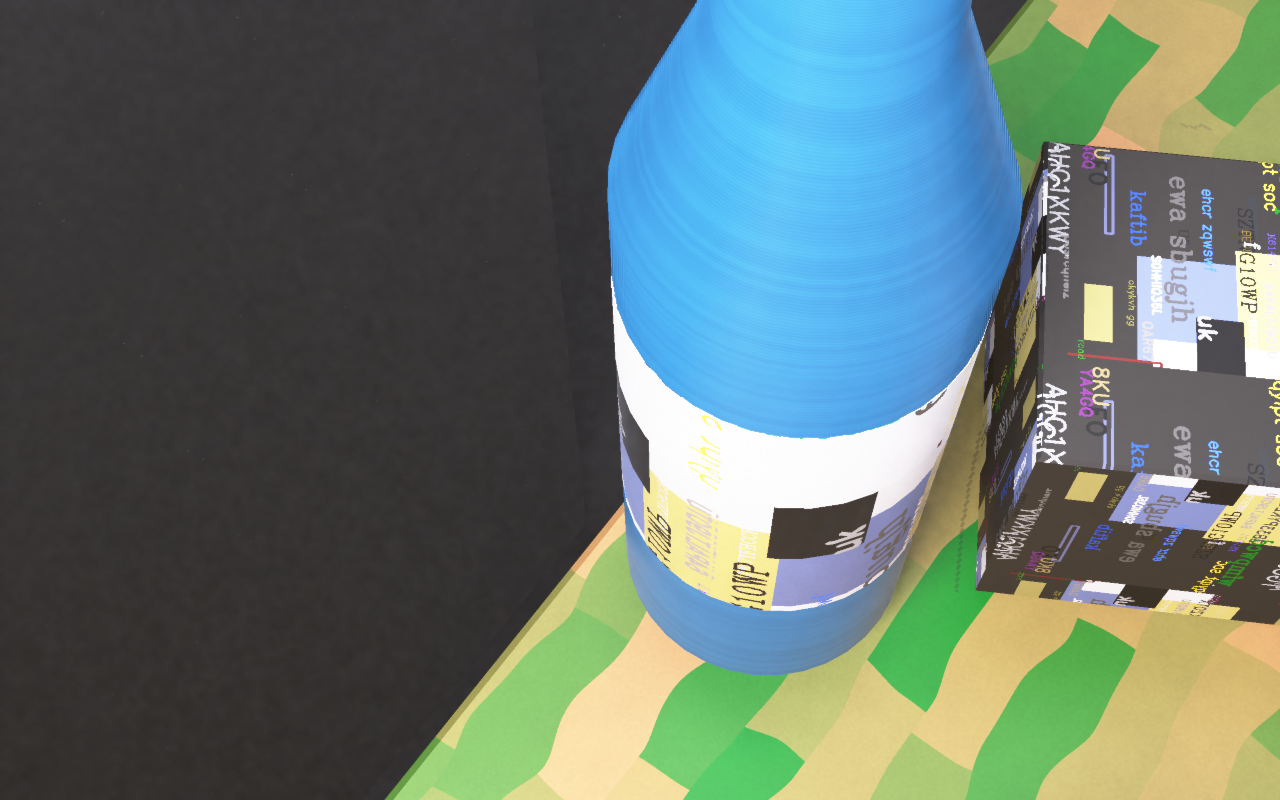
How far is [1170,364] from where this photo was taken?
30.7 centimetres

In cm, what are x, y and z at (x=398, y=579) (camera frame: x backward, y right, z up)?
(-98.1, -14.2, -10.6)

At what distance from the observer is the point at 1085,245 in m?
0.32

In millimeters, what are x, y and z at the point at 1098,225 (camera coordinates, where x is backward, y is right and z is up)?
(-321, 88, 34)

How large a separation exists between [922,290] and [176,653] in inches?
24.95

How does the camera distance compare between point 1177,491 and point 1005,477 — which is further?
point 1005,477

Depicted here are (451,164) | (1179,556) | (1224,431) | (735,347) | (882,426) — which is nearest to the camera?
(735,347)

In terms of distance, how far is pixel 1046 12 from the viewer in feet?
1.41

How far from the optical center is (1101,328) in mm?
311

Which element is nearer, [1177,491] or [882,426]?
[882,426]

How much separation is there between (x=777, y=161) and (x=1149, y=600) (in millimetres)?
184

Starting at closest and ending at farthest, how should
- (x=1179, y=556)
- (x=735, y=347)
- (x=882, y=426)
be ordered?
(x=735, y=347) → (x=882, y=426) → (x=1179, y=556)

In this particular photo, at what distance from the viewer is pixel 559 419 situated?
1.07m

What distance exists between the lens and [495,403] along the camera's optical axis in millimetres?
957

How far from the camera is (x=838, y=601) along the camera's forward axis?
0.32 m

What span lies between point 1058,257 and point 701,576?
91mm

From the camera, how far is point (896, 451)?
261 millimetres

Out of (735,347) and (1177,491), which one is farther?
(1177,491)

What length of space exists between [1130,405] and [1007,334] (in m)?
0.05

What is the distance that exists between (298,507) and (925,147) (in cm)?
64.3

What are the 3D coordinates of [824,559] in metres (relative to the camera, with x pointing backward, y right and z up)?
(-0.294, 0.032, -0.028)

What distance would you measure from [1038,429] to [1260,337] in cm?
4.7

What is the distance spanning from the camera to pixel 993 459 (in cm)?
35.2
